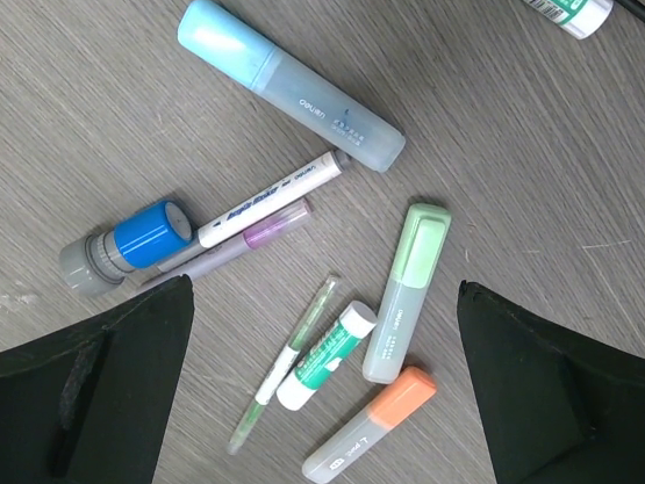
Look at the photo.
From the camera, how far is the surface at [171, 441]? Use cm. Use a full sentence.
The image puts the surface at [171, 441] at a depth of 32.3 centimetres.
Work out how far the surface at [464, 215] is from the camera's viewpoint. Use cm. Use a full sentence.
Looking through the camera, the surface at [464, 215] is about 25.3 centimetres away.
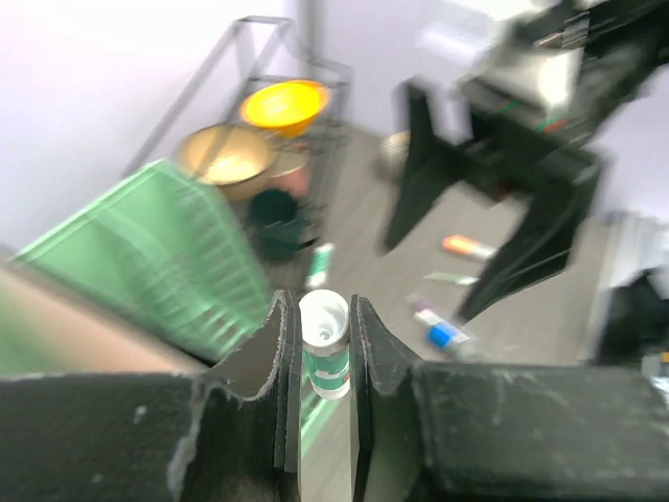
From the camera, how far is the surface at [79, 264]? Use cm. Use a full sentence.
The image puts the surface at [79, 264] at a depth of 40.6 centimetres.
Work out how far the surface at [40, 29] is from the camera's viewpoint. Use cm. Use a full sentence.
Looking through the camera, the surface at [40, 29] is about 46.9 centimetres away.
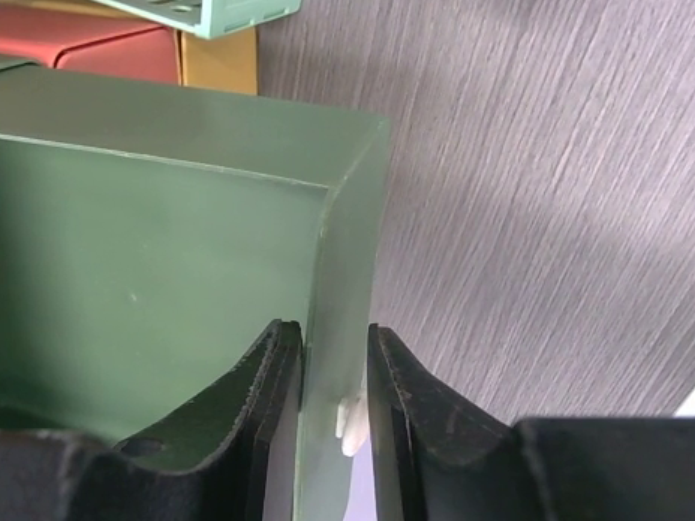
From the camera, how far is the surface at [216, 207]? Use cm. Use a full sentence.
The image puts the surface at [216, 207] at a depth of 22.2 centimetres.
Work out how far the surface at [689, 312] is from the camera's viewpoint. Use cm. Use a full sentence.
Looking through the camera, the surface at [689, 312] is about 31.3 centimetres away.
